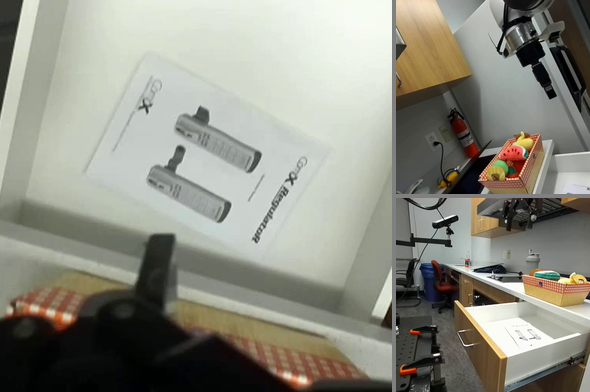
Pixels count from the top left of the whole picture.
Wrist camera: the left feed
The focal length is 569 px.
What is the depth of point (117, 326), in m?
0.111
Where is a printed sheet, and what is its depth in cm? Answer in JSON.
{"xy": [206, 157], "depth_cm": 60.3}
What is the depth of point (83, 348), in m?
0.112
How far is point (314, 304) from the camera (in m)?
0.652
